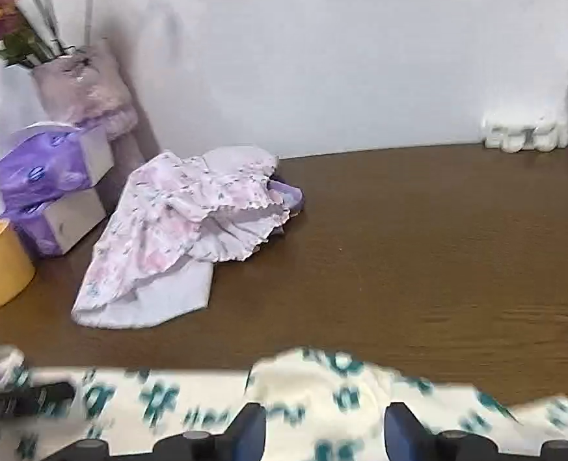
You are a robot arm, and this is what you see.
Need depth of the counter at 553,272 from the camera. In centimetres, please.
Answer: About 31.9 centimetres.
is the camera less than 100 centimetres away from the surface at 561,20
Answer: Yes.
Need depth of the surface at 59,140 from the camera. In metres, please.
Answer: About 0.556 metres.
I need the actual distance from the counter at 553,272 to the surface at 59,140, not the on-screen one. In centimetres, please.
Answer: About 55.3 centimetres.
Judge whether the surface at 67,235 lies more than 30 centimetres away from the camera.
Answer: Yes.
